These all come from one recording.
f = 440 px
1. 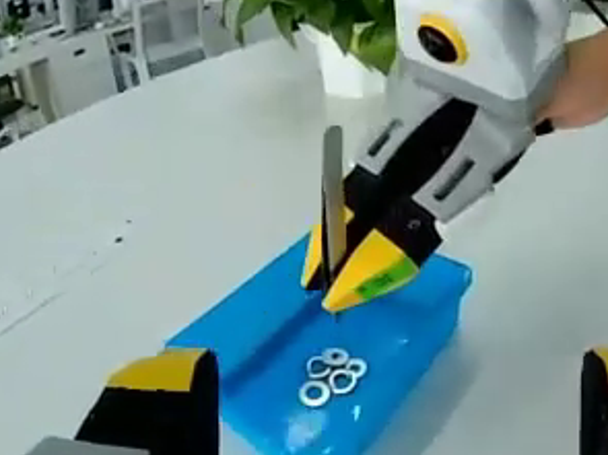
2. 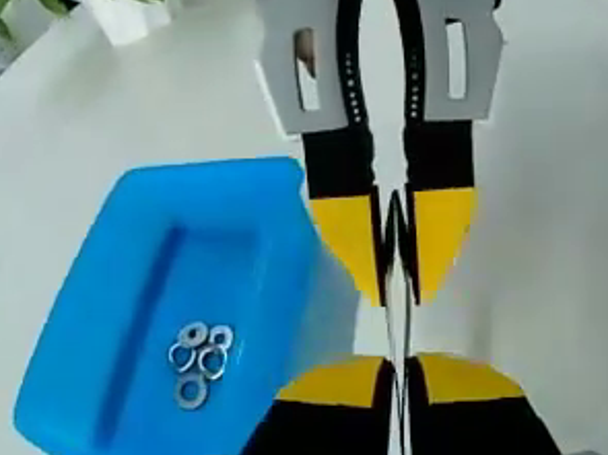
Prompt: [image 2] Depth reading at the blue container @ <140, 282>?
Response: around 25.2 cm

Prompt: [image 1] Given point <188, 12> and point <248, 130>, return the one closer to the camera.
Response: point <248, 130>

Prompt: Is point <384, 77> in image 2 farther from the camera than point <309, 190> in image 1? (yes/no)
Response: no

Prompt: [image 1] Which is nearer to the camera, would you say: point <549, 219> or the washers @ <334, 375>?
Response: the washers @ <334, 375>

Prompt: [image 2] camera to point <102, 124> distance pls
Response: around 42.3 cm

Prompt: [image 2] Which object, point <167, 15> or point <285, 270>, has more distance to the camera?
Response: point <167, 15>

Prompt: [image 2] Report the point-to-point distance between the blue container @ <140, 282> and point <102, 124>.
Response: around 24.9 cm

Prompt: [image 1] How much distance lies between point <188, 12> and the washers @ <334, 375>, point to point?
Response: around 258.7 cm

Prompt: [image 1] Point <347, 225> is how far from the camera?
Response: around 21.3 cm

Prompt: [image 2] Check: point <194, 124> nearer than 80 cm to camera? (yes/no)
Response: yes

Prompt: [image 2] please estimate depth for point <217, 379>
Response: around 20.3 cm

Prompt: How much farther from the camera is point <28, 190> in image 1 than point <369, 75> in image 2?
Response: 25.7 cm

